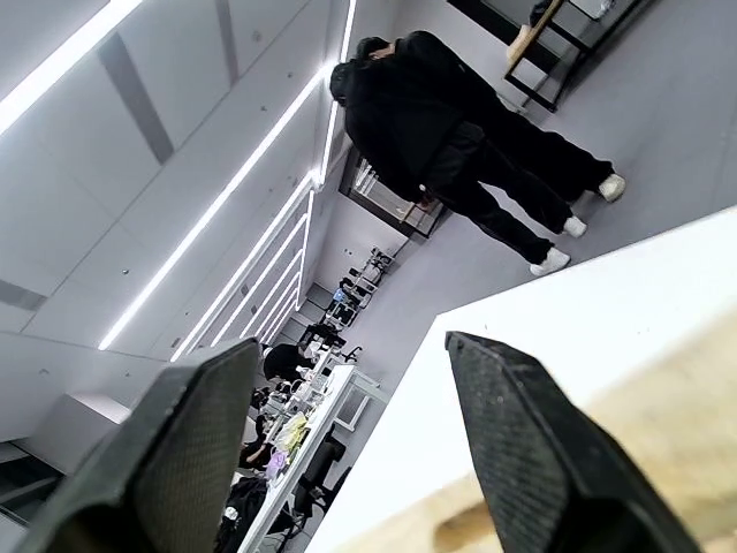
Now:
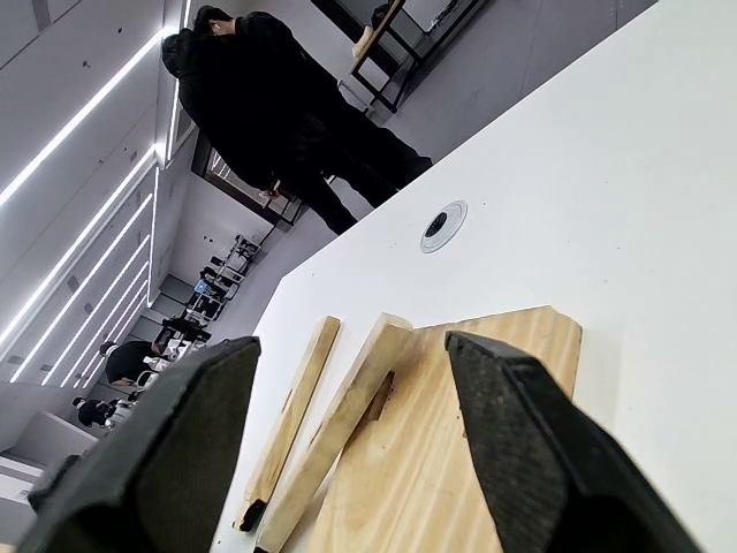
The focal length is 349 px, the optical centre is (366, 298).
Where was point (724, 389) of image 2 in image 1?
out of view
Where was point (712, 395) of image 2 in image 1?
out of view
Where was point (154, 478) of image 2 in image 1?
on the gripper
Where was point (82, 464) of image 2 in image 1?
on the gripper
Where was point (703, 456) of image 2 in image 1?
out of view
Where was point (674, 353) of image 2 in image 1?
out of view
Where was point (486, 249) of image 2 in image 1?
out of view
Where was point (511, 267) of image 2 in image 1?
out of view
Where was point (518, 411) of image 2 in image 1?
on the gripper
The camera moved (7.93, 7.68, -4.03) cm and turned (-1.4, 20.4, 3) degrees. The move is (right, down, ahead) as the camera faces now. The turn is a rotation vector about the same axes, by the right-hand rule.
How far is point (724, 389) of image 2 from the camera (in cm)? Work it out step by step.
In image 1: out of view, so can't triangulate
Depth by eye ≈ 12.3 cm
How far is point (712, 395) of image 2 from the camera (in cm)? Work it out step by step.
In image 1: out of view, so can't triangulate
Depth by eye ≈ 12.5 cm
